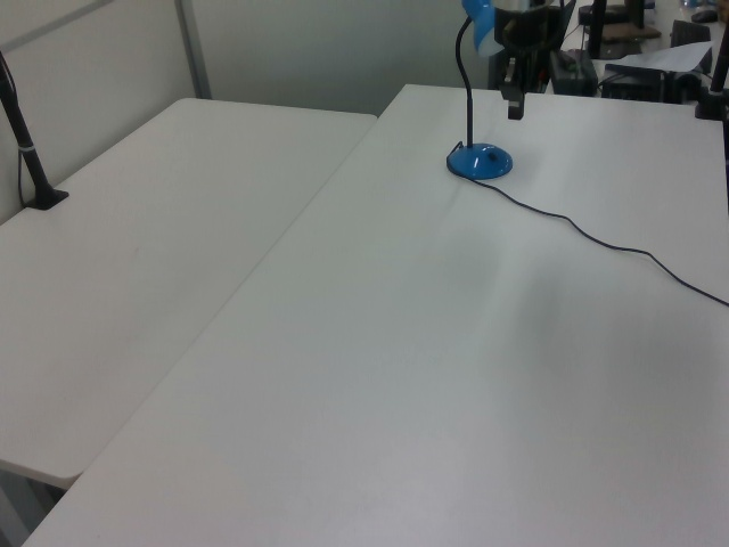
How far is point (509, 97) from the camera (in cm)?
105.1
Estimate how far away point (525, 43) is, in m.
0.988
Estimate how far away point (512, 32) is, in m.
0.982
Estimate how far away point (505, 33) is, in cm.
98.9
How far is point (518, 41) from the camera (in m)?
0.987
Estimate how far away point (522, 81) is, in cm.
104.3
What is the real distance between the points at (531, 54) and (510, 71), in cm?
5.8
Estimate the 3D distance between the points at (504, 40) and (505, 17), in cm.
3.3
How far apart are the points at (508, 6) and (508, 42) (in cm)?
5.5
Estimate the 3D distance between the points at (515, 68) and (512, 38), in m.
0.045
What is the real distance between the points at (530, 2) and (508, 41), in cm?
6.4
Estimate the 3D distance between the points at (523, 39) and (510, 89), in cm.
7.3
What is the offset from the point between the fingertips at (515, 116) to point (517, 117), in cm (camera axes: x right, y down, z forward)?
0.0, 0.5, -1.6
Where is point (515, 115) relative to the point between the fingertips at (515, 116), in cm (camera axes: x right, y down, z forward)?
-0.4, 0.2, -1.8
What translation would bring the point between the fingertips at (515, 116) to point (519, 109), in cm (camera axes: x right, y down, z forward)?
0.3, -0.6, -2.0
